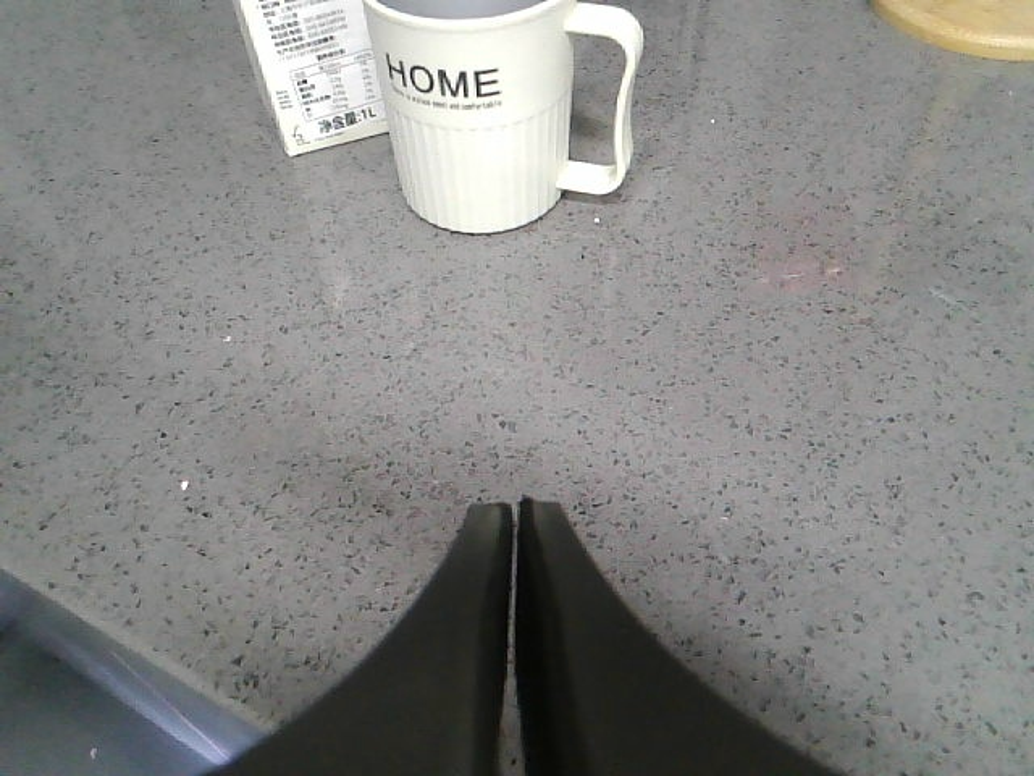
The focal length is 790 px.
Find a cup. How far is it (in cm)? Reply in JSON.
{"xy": [475, 73], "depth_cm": 28.4}
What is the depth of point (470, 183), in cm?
32.2
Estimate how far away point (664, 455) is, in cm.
26.6
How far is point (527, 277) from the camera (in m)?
0.326
